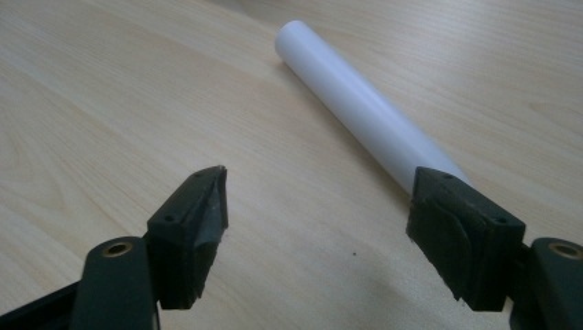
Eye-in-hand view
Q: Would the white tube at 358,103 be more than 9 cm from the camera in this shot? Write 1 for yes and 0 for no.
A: 1
